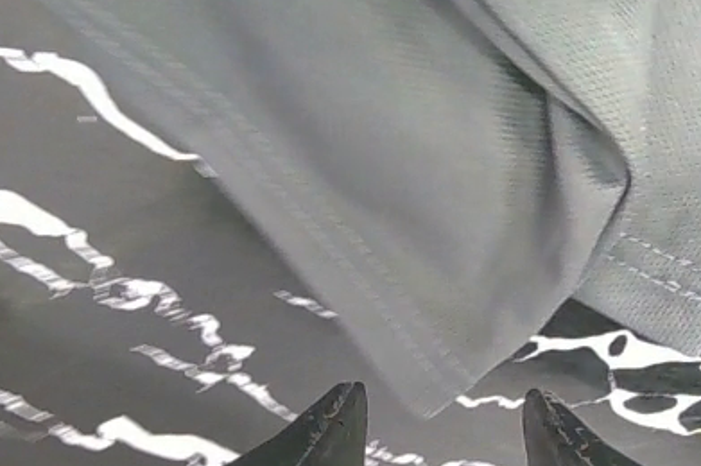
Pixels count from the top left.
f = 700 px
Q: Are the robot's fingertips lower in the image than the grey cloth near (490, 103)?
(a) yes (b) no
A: a
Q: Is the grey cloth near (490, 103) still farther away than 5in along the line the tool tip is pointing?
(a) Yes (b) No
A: b
